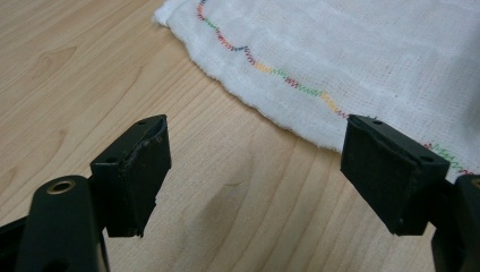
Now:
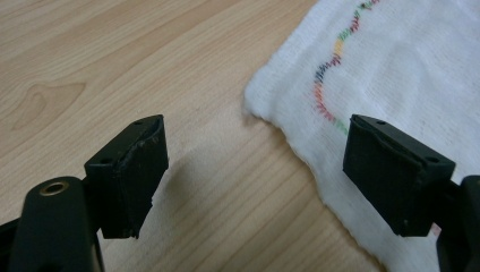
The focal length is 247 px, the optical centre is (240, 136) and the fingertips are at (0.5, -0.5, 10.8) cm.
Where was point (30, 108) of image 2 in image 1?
[42, 66]
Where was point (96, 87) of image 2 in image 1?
[83, 48]
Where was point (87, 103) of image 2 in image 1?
[78, 57]
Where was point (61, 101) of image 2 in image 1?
[61, 59]
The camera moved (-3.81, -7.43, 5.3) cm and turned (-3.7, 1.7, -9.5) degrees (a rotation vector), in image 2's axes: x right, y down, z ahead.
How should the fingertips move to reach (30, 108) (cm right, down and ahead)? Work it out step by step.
In image 1: (42, 66)
Lens distortion: small
Without the rotation = (42, 66) rotated by (3.7, -1.7, 9.5) degrees = (41, 12)
Shift in y = 12 - 108 = -96 px
Pixels from centre = 12 - 136 = -124 px
Depth = (focal length · move down - pixels from centre · move ahead) / shift = (247 · (-7.43) - (-124) · 5.3) / (-96) = (-1835.21 - (-657.2)) / (-96) = -1178.01 / (-96) = 12.3 cm
Right of the camera = (x - centre x) · depth / focal length = (30 - 240) · 12.3 / 247 = -10.5 cm
Down from the camera = (y - centre y) · depth / focal length = (108 - 136) · 12.3 / 247 = -1.4 cm
Offset = (right, down, depth) - fingertips = (-10.5, -1.4, 12.3) - (0.5, -0.5, 10.8) = (-11.0, -0.9, 1.5) cm
Between the fingers? no
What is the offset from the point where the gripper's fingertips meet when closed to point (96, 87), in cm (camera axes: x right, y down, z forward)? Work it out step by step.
In image 1: (83, 48)
Lens distortion: small
Without the rotation = (83, 48) rotated by (3.7, -1.7, 9.5) degrees = (87, 1)
Shift in y = 1 - 87 = -86 px
Pixels from centre = 1 - 136 = -135 px
Depth = (focal length · move down - pixels from centre · move ahead) / shift = (247 · (-7.43) - (-135) · 5.3) / (-86) = (-1835.21 - (-715.5)) / (-86) = -1119.71 / (-86) = 13.0 cm
Right of the camera = (x - centre x) · depth / focal length = (96 - 240) · 13.0 / 247 = -7.6 cm
Down from the camera = (y - centre y) · depth / focal length = (87 - 136) · 13.0 / 247 = -2.6 cm
Offset = (right, down, depth) - fingertips = (-7.6, -2.6, 13.0) - (0.5, -0.5, 10.8) = (-8.1, -2.1, 2.2) cm
Between the fingers? no
